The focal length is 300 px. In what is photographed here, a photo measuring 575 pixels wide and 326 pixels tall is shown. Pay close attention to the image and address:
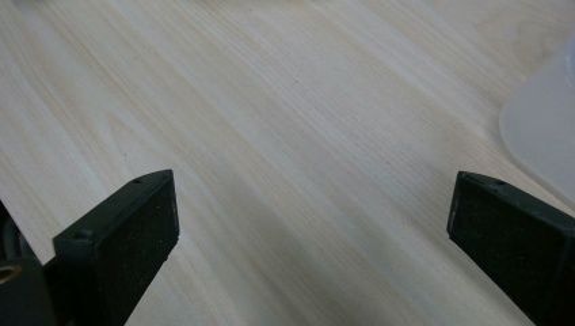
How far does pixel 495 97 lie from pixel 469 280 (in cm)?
9.0

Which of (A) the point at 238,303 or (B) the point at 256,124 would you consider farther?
(B) the point at 256,124

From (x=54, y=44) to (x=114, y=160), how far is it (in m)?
0.09

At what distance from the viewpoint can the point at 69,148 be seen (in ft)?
0.50

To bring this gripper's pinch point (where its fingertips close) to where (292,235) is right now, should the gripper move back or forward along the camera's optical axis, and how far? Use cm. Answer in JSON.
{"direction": "forward", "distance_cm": 2.1}

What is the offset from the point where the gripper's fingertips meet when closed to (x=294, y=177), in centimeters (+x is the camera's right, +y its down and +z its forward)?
(-0.5, 0.0, 2.8)

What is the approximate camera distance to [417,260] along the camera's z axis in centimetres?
12.7

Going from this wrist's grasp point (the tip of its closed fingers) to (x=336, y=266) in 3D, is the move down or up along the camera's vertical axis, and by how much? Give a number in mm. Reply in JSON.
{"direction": "down", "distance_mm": 39}

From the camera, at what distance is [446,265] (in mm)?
126

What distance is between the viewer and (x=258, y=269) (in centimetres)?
13.0

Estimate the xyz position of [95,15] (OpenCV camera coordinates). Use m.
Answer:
(-0.115, -0.088, 0.176)

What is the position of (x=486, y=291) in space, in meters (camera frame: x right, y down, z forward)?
(0.084, 0.054, 0.123)

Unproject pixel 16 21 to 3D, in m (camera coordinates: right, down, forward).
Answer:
(-0.164, -0.086, 0.179)

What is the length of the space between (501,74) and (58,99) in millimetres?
235

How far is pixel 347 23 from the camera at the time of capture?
0.16 meters

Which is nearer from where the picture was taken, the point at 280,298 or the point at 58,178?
the point at 280,298

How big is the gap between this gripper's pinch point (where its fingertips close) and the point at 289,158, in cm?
3.3

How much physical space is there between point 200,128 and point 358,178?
83 mm

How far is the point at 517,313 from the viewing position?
4.73 inches

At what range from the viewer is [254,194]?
0.458ft

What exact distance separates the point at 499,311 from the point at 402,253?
44mm

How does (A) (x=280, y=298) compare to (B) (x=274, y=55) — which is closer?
(A) (x=280, y=298)

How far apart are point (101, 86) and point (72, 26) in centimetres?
4.9

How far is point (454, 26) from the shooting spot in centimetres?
15.9

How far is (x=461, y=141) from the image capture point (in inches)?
5.55
